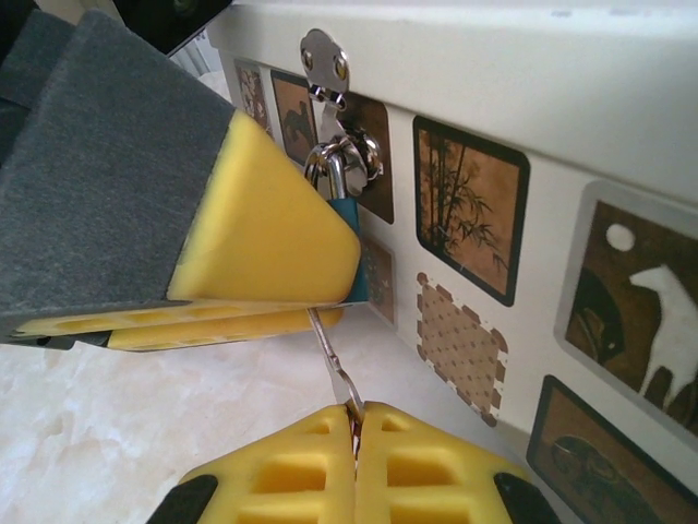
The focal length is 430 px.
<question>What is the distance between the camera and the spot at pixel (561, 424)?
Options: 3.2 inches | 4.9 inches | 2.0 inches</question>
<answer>3.2 inches</answer>
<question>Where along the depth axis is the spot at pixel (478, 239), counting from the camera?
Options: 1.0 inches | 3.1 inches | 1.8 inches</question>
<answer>3.1 inches</answer>
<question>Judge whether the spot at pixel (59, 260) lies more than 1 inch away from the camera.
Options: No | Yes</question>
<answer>Yes</answer>
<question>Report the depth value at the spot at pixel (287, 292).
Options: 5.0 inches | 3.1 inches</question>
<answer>3.1 inches</answer>
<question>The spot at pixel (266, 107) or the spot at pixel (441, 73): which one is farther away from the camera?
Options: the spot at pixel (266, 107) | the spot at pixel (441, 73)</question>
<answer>the spot at pixel (266, 107)</answer>
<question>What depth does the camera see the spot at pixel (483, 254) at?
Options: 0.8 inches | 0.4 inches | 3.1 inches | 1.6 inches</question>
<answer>3.1 inches</answer>
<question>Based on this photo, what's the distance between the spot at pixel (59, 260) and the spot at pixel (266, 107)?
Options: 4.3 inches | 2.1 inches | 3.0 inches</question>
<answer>4.3 inches</answer>
